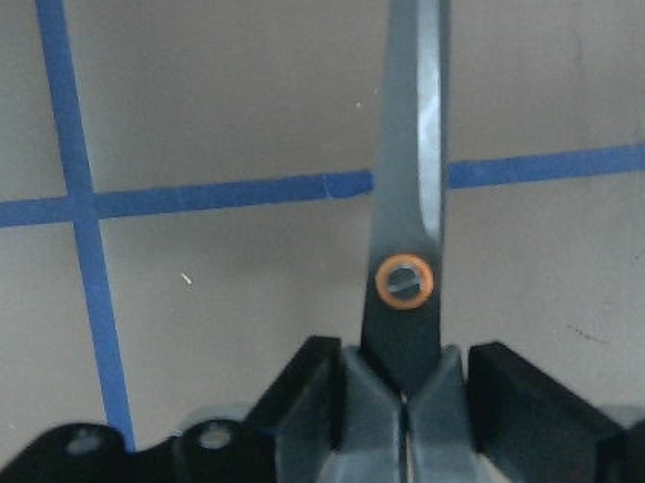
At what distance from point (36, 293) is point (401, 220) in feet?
0.58

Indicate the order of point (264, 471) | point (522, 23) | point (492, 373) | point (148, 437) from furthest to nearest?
point (148, 437), point (522, 23), point (492, 373), point (264, 471)

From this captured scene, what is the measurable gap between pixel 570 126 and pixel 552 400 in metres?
0.16

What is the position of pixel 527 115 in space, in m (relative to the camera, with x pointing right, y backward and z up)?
(0.074, -0.253, 0.046)

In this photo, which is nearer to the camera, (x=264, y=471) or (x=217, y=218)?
(x=264, y=471)

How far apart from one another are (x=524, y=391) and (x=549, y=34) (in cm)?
16.7

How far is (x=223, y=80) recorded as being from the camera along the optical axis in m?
0.25

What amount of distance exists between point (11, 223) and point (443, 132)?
18.7 cm

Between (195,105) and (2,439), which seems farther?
(2,439)

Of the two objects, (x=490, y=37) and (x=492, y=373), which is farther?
(x=490, y=37)

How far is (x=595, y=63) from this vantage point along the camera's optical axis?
25.0cm

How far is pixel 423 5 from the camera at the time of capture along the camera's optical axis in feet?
0.45

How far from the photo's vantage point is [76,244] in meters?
0.27

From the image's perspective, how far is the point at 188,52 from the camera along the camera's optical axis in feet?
0.83

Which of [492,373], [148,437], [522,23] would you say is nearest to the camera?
[492,373]

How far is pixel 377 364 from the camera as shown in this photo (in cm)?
14.1

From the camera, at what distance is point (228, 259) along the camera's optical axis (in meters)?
0.27

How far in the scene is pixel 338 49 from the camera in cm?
25.1

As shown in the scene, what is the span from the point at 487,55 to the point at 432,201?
13.2 centimetres

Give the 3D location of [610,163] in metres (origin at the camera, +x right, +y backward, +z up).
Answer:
(0.105, -0.254, 0.029)

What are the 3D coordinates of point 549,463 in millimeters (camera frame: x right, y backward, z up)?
(37, -117, -36)

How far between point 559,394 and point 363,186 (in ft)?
0.49

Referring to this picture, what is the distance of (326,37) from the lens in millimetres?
250
